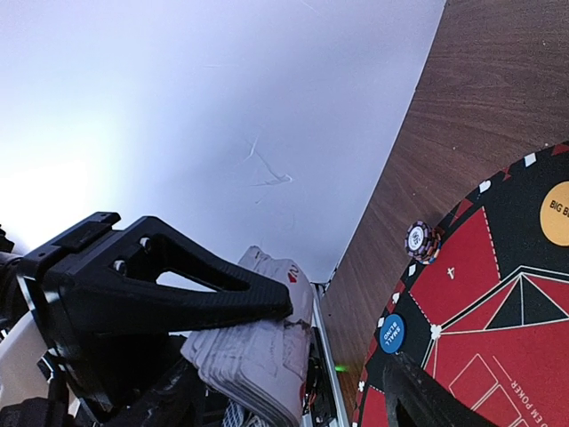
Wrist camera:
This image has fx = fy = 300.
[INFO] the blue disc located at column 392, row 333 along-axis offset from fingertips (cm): 18.1
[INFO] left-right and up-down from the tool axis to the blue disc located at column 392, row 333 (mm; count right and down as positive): 122, 177
